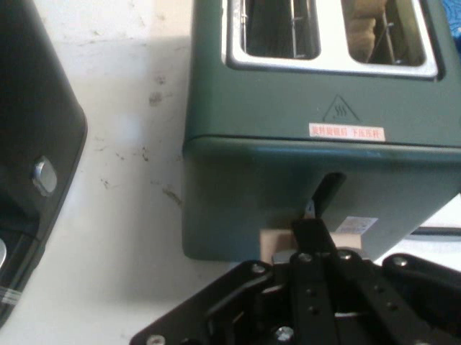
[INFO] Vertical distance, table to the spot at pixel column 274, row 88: 16 cm
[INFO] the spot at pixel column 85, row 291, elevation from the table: 0 cm
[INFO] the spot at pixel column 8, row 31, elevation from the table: 13 cm
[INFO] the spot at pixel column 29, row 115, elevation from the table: 8 cm
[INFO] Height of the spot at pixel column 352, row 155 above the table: 15 cm
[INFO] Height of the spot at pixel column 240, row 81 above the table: 16 cm
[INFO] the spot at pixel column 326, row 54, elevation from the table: 16 cm
